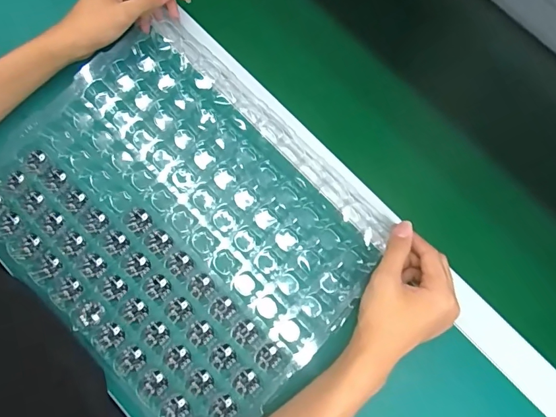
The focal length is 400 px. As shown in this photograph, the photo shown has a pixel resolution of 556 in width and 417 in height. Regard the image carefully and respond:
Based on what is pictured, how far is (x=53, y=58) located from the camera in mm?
368

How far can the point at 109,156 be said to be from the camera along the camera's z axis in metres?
0.40

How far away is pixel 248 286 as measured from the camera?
422 millimetres

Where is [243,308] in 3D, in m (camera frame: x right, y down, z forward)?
(-0.039, 0.100, 0.418)

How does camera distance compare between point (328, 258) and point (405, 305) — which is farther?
point (328, 258)

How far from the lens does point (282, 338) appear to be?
42.1 cm

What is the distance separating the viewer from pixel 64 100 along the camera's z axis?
0.37m

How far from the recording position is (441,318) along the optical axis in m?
0.40

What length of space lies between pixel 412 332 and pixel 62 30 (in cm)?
44.0

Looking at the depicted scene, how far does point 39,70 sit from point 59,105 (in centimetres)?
4.5

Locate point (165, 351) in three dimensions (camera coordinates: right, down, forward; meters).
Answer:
(-0.114, 0.141, 0.399)

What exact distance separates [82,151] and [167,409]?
0.27 meters

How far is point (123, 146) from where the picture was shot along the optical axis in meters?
0.40

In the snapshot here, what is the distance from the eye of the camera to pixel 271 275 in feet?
1.40

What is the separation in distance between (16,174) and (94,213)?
93 millimetres

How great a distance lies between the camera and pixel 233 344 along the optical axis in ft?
1.35

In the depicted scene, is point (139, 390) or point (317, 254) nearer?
point (139, 390)

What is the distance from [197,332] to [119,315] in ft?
0.26

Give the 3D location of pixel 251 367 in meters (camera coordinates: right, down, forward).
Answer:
(-0.030, 0.154, 0.411)

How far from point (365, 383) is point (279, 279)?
0.377 feet

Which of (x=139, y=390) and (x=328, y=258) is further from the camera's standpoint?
(x=328, y=258)
